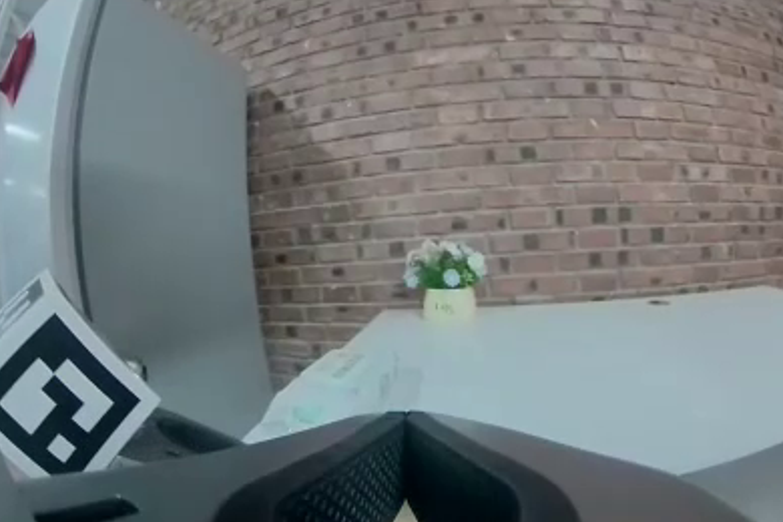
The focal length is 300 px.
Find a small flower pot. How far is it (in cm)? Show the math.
Location: (444, 304)
Edge pixels: (424, 305), (474, 305)
Span in the image = 474 - 424 = 50 px
Physical span: about 11.4 cm
Distance from the camera = focal length * physical span / span in the image = 300 * 11.4 / 50 = 68.4 cm
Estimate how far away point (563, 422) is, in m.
0.284
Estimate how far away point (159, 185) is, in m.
0.498
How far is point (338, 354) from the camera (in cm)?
39.4
